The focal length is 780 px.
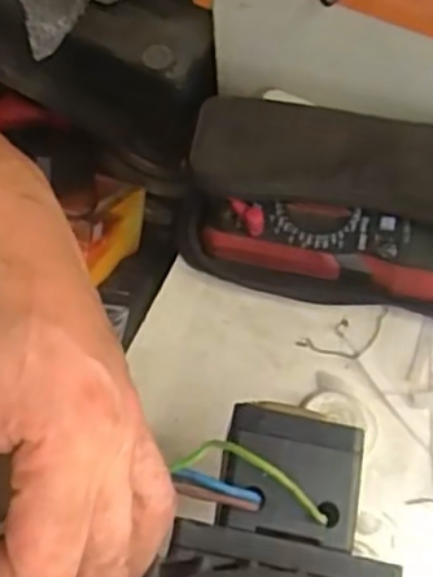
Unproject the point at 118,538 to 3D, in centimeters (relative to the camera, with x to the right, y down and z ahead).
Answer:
(-3.0, 7.5, 25.1)

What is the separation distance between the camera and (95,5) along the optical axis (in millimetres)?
621

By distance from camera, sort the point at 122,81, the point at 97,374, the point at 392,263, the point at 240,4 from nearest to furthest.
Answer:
1. the point at 97,374
2. the point at 392,263
3. the point at 240,4
4. the point at 122,81

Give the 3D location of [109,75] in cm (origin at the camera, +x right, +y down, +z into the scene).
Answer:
(-9.0, -17.9, 63.3)

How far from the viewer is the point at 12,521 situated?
234 millimetres

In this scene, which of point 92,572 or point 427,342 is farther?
point 427,342

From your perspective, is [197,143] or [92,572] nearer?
[92,572]

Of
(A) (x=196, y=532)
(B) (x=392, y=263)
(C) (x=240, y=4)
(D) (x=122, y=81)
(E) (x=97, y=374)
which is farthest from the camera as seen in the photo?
(D) (x=122, y=81)

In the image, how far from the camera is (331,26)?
1.703ft

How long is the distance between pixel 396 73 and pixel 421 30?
5.0 centimetres

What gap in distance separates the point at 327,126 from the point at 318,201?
0.205 ft

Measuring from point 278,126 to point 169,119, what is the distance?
6.56 inches

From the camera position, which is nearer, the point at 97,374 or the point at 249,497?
the point at 97,374

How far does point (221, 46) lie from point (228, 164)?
0.520 ft

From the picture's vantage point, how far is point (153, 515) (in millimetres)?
285

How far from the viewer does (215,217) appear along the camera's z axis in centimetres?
49.5

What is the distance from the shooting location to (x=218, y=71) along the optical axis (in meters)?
0.620

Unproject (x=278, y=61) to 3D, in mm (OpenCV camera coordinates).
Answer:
(48, -173, 577)

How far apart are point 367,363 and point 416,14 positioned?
224 millimetres

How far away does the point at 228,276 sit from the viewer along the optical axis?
1.681 feet

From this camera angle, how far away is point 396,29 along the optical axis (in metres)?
0.497

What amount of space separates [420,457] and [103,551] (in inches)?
11.44

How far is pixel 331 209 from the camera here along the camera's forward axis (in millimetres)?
495
